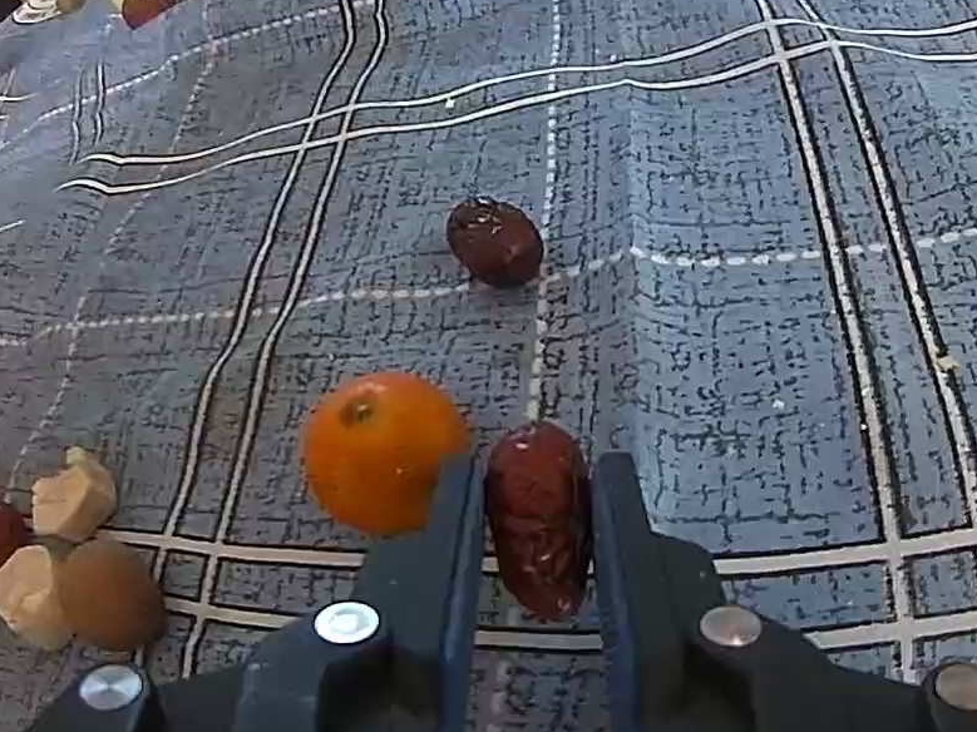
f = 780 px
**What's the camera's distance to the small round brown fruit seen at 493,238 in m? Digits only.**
0.173

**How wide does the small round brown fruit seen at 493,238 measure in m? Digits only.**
0.023

